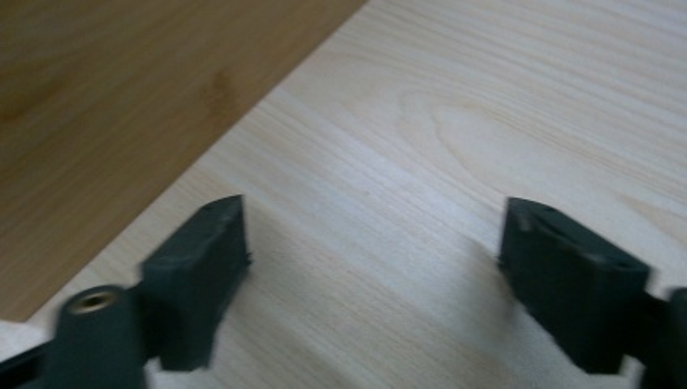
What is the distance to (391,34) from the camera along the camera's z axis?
0.16m

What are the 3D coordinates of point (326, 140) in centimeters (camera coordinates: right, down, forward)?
(-0.6, -1.9, 12.7)

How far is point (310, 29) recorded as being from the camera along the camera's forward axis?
0.463 feet

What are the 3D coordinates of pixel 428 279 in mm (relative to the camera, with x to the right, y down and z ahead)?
(25, 25, 102)

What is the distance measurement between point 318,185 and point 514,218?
0.199ft

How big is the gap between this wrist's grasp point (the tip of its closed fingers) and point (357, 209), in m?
0.005

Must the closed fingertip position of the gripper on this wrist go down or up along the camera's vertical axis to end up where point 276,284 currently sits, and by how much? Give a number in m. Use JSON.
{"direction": "down", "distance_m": 0.019}

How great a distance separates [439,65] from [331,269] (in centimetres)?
9.8

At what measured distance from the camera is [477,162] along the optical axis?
122mm

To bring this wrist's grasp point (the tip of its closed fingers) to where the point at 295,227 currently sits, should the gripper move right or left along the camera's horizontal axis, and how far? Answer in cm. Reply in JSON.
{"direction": "left", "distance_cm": 2.4}

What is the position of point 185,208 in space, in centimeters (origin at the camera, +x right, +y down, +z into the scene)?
(-5.1, 0.5, 11.4)

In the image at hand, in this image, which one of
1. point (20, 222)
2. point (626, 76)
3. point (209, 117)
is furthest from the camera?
point (626, 76)

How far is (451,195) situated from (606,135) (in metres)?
0.07

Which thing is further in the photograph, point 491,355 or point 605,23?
point 605,23

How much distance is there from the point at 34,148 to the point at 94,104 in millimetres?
15

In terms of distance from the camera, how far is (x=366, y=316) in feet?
0.32

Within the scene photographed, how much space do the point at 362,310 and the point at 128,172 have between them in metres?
0.08

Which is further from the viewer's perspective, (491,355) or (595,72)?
(595,72)

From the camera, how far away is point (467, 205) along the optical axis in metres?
0.11

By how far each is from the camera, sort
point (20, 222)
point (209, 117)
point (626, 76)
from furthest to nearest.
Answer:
1. point (626, 76)
2. point (209, 117)
3. point (20, 222)

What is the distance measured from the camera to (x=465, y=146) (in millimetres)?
126

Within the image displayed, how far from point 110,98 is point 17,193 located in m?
0.03

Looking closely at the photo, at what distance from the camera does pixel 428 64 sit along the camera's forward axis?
0.483ft

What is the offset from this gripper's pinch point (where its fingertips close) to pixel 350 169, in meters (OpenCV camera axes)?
(-0.006, -0.015, 0.009)

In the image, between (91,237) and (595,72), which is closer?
(91,237)

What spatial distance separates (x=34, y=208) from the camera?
8.3cm

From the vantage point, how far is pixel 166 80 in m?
0.10
